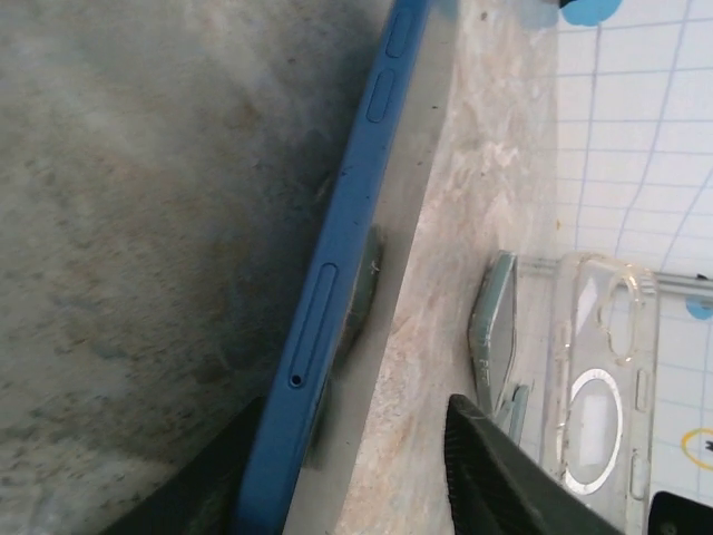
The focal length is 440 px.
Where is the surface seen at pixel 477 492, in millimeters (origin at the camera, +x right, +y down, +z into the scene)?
(21, 39, 76)

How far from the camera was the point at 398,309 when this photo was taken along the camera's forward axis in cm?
16.6

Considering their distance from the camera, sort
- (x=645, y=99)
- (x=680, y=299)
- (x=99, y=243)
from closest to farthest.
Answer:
(x=99, y=243), (x=645, y=99), (x=680, y=299)

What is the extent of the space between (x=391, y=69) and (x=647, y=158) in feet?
2.142

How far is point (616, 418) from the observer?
0.649 feet

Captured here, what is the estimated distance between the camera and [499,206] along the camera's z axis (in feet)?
0.998

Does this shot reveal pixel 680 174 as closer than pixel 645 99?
No

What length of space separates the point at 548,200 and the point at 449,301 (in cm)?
43.5

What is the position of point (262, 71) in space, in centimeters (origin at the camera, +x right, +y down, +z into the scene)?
(-1.8, -3.9, 8.6)

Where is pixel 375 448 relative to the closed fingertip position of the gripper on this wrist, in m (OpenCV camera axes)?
(0.007, 0.036, 0.072)

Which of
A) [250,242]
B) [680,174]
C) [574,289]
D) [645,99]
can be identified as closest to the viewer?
[250,242]

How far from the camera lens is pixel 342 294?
74 millimetres

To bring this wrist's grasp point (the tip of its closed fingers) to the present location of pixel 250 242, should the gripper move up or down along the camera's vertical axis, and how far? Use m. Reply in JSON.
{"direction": "up", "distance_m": 0.038}

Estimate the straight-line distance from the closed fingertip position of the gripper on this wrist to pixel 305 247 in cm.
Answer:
4.2

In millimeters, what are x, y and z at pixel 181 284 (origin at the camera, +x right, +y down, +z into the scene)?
(-30, 3, 76)

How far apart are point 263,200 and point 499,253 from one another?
0.269m

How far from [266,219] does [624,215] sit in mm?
788

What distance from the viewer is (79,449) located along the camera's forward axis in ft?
0.209

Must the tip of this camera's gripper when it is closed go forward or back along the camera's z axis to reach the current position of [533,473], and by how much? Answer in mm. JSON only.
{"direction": "back", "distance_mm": 33}

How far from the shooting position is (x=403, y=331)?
0.573 feet

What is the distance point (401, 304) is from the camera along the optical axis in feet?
0.551

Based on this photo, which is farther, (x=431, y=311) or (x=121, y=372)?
(x=431, y=311)

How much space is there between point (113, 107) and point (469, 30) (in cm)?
18.0

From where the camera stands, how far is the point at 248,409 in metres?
0.084

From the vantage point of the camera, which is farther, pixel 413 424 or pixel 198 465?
pixel 413 424

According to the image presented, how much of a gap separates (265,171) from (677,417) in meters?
0.955

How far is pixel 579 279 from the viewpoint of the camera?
17.8cm
